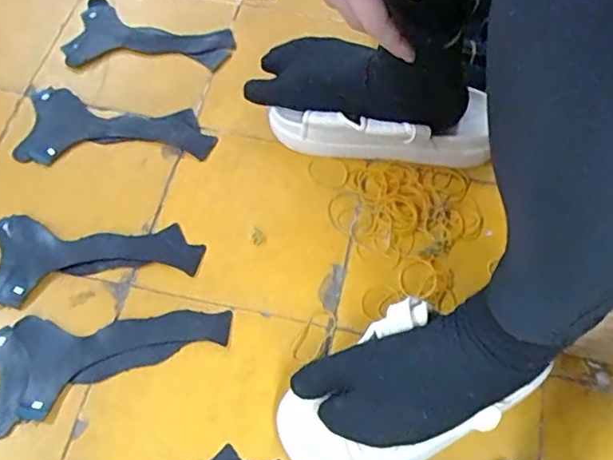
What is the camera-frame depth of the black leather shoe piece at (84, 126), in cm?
65.9
